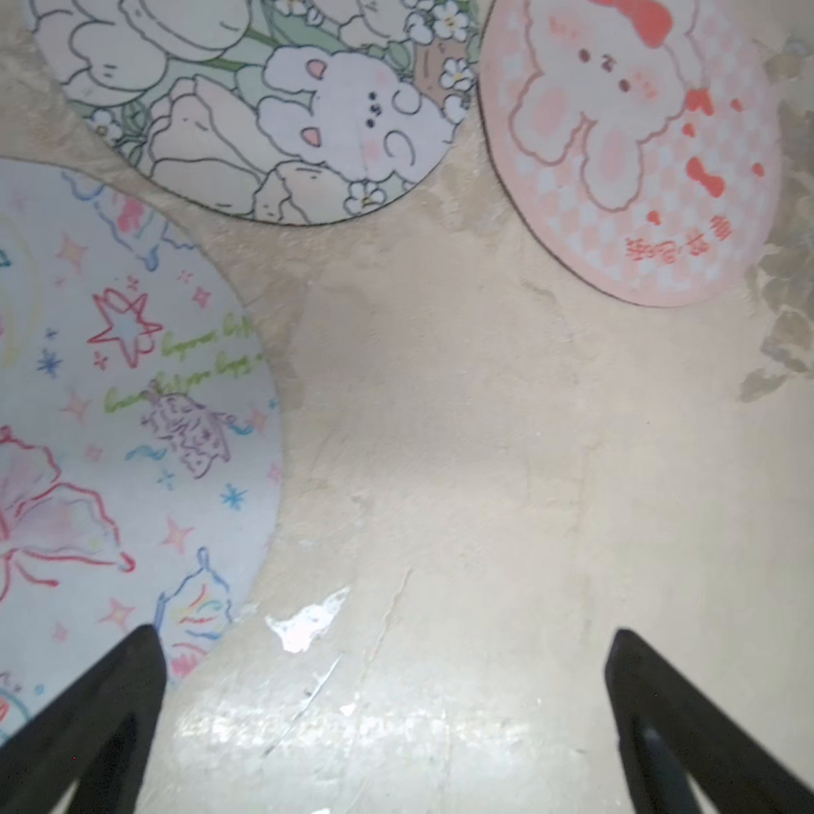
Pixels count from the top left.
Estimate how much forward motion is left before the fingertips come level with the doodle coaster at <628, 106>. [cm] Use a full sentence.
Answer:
In the pointing direction, the distance still to close between the jaws and the doodle coaster at <628, 106> is 19.1 cm.
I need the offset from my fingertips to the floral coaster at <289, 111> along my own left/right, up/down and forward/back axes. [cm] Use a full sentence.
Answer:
The gripper-frame move from the fingertips to the floral coaster at <289, 111> is 4.2 cm left, 10.0 cm up and 14.1 cm forward.
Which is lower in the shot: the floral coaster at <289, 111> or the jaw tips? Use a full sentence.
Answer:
In the shot, the jaw tips appear lower than the floral coaster at <289, 111>.
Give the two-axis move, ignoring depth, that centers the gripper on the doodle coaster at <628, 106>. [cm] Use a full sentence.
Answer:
Aiming the tool tip at the doodle coaster at <628, 106> without moving forward requires 11.1 cm right and 10.6 cm up.
